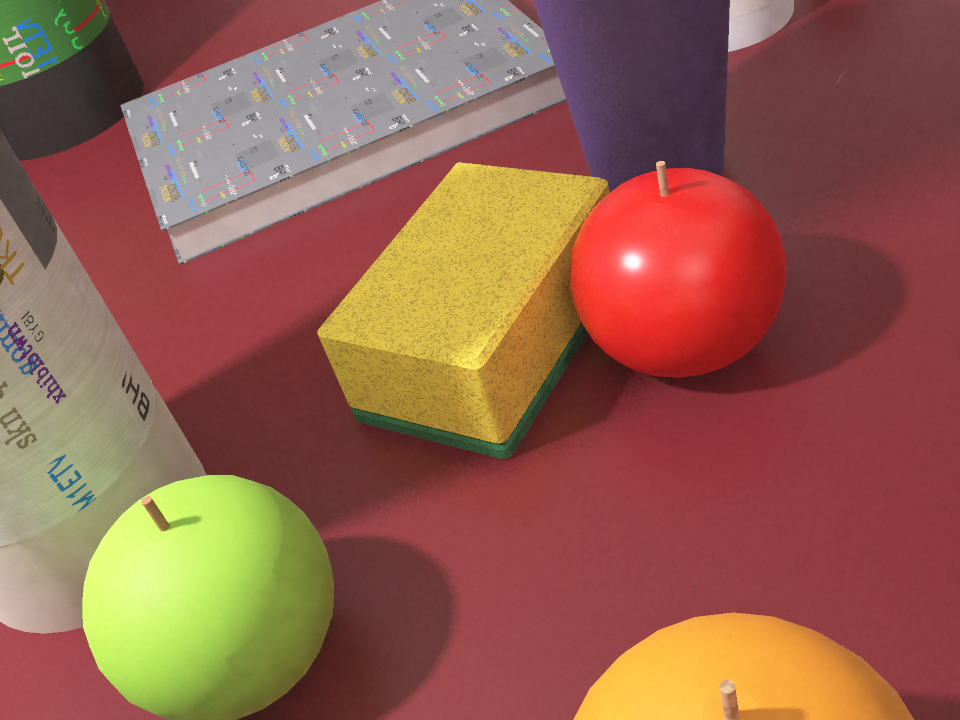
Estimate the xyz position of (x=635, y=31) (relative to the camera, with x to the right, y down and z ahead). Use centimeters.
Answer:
(4.8, -10.2, 34.4)

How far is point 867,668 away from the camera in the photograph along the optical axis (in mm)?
201

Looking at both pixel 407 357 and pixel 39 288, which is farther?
pixel 407 357

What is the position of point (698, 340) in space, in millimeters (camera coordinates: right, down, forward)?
(60, -5, 303)

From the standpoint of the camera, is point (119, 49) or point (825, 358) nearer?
point (825, 358)

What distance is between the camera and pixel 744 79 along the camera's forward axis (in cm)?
44.9

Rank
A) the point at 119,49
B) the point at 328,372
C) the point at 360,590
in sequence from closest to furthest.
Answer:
1. the point at 360,590
2. the point at 328,372
3. the point at 119,49

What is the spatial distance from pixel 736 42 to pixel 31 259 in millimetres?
313

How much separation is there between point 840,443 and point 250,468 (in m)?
0.179

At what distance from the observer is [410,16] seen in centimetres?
52.2

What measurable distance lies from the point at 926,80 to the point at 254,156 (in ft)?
0.876

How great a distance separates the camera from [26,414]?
0.273 metres

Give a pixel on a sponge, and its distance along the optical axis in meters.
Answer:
(467, 310), 0.318 meters

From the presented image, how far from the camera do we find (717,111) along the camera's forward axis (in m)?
0.381

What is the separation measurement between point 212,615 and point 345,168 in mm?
242

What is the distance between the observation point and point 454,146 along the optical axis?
0.461 metres

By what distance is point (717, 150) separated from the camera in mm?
393

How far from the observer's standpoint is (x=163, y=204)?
1.467 ft
